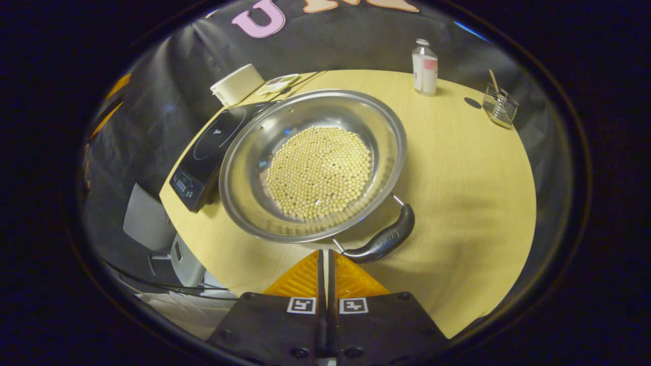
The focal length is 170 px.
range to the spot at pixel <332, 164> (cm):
22.9
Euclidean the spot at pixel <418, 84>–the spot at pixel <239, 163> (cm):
43.0
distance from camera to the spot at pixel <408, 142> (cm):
23.3
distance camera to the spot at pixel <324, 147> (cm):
24.5
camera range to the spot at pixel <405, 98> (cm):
29.2
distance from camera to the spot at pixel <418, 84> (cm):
26.9
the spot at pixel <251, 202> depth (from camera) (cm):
19.9
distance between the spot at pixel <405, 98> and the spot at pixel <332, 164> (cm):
26.9
